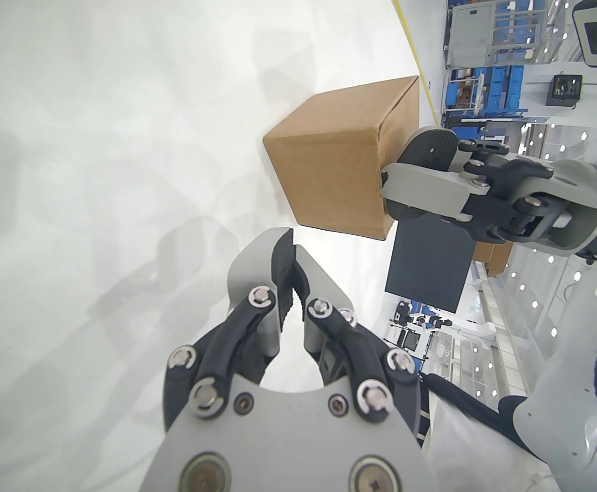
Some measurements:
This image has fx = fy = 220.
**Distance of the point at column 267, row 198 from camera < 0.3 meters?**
Yes

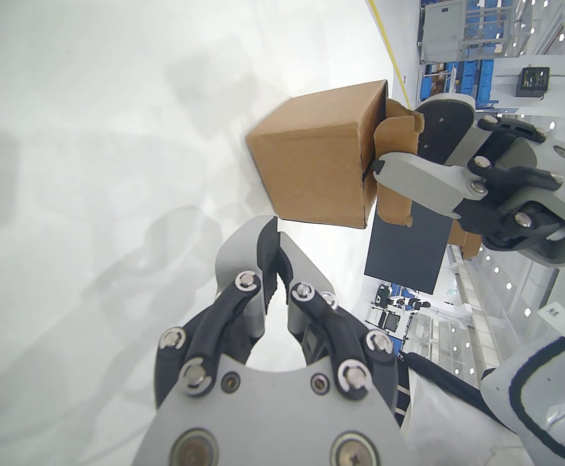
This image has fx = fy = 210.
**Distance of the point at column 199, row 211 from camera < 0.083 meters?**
No

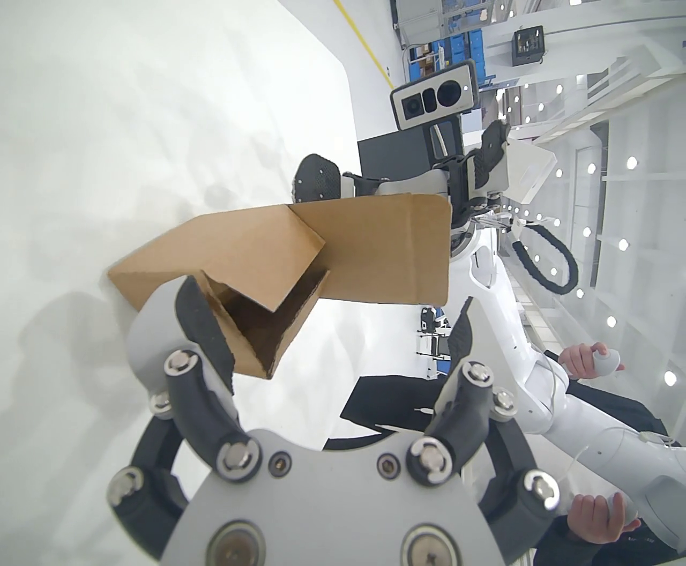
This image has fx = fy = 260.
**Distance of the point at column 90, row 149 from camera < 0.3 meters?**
Yes

